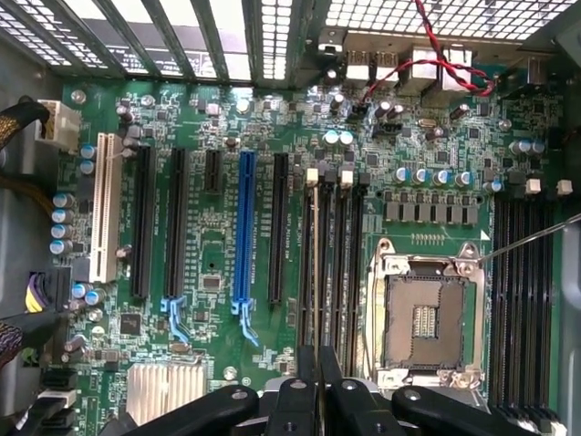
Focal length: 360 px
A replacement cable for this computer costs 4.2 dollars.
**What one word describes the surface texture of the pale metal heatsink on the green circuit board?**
Ridged

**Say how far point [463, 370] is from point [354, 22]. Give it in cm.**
21.7

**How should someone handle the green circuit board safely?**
Switch off the power, ground yourself against static, and avoid touching the exposed contacts.

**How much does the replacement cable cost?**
4.2 dollars

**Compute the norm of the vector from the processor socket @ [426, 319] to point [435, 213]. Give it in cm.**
6.8

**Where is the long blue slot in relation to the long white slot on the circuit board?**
The blue slot is to the right of the white slot.

